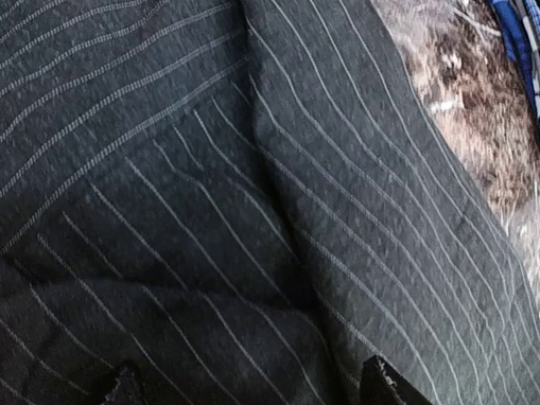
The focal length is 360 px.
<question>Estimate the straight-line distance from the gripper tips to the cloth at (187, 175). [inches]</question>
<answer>2.6</answer>
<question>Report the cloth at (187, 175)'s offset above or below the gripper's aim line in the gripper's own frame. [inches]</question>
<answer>up: 1.6</answer>
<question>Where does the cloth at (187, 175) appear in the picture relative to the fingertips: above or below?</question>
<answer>above</answer>
